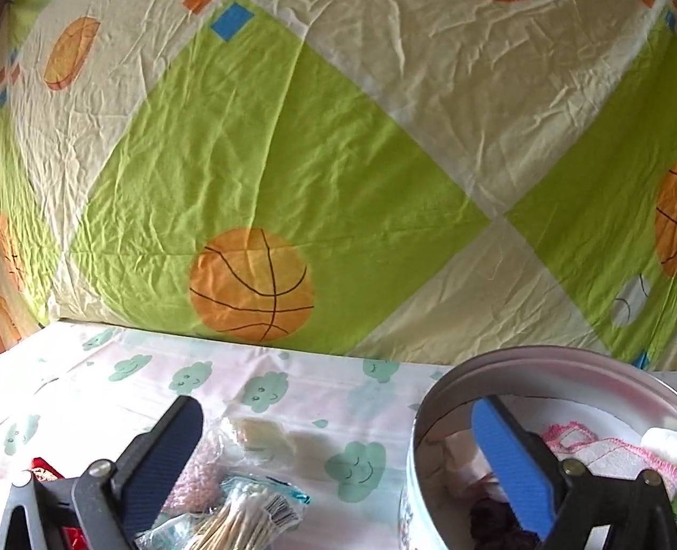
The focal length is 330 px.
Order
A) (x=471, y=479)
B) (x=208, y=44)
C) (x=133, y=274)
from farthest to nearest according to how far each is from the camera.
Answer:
1. (x=133, y=274)
2. (x=208, y=44)
3. (x=471, y=479)

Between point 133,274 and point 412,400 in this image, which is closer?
point 412,400

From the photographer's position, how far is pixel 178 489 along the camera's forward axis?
0.15 metres

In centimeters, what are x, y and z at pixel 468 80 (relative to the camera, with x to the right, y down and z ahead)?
(11.5, -17.8, 23.9)

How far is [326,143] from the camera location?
275 mm

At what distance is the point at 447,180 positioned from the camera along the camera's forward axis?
274 mm

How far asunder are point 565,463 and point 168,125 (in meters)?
0.39

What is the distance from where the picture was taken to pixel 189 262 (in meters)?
0.34

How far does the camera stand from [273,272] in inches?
12.85

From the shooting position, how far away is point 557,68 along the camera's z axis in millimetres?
216

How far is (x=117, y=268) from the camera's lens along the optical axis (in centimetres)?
35.6

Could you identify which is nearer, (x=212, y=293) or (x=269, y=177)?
(x=269, y=177)

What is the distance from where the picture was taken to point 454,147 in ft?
0.86

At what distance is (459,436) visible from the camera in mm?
179

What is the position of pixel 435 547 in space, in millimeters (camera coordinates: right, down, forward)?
(43, 115, 98)

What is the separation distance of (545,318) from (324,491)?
0.30 metres

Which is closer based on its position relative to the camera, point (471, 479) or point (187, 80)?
point (471, 479)

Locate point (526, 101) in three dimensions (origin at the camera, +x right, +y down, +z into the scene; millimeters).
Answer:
(174, -167, 236)

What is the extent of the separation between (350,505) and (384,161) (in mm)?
274

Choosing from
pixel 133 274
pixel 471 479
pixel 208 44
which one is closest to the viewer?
pixel 471 479

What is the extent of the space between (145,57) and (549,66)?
426mm

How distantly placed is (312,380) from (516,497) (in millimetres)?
278

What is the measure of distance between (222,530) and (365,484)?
0.11 meters
